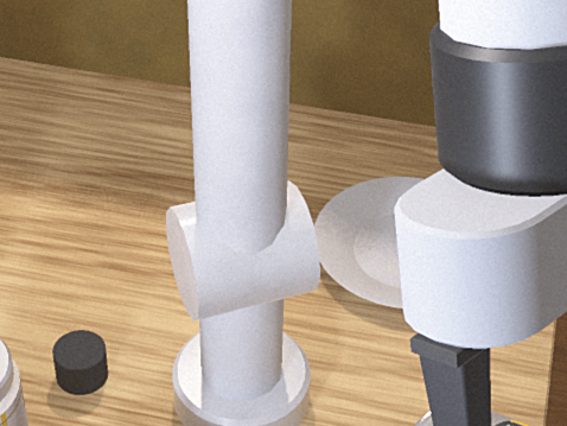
| the cylinder at (x=80, y=362) ↔ the spot at pixel (x=230, y=83) distance | 32 centimeters |
| the cylinder at (x=80, y=362) depth from viewpoint | 101 centimeters |
| closer one (the spot at pixel (x=566, y=157), the spot at pixel (x=230, y=83)) | the spot at pixel (x=566, y=157) |
| sensor-to-spot at pixel (x=81, y=48) distance | 131 centimeters |
| the spot at pixel (x=284, y=190) to the spot at pixel (x=566, y=157) dist | 47 centimeters |
| the spot at pixel (x=49, y=339) to the spot at pixel (x=279, y=222) dist | 28 centimeters |
| the spot at pixel (x=282, y=127) distance from lens | 83 centimeters |
